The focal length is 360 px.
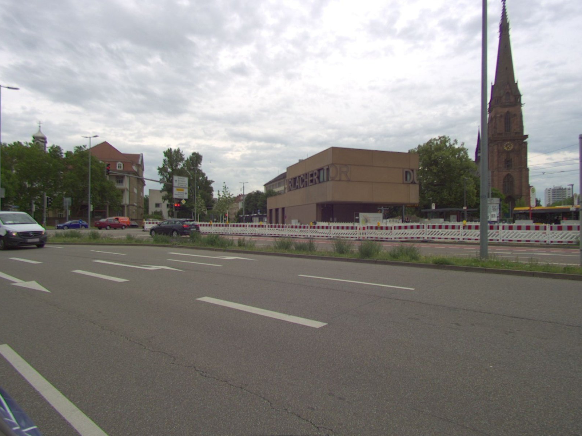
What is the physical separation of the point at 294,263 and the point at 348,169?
21.8m

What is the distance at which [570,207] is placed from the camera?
35915 mm

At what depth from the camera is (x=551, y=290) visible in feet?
22.5

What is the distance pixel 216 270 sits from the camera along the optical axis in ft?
33.9

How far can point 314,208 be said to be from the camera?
35.4m

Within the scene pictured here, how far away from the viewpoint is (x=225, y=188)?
43.6 metres

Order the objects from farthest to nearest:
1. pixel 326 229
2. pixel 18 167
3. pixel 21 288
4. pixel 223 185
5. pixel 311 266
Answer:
pixel 18 167, pixel 223 185, pixel 326 229, pixel 311 266, pixel 21 288

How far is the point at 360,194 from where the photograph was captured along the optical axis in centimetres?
3248

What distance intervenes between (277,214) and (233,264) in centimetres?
3685

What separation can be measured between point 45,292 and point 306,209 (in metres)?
30.8

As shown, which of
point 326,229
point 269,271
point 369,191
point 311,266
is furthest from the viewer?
point 369,191

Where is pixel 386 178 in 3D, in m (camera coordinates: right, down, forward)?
(8.75, -3.53, 33.38)

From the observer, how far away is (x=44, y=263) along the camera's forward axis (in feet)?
41.4

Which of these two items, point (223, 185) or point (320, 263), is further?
point (223, 185)

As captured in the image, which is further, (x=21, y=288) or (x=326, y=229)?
(x=326, y=229)

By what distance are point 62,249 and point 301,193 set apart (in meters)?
24.3

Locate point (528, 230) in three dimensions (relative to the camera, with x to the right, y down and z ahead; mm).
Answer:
(12452, 659, 19133)

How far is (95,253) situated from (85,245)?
15.4 ft

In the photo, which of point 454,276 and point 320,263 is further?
point 320,263

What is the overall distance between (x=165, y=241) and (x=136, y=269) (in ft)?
29.9

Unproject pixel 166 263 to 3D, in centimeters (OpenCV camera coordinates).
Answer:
(-409, 146, 1185)

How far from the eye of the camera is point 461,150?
7924 centimetres

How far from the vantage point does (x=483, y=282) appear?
25.4ft
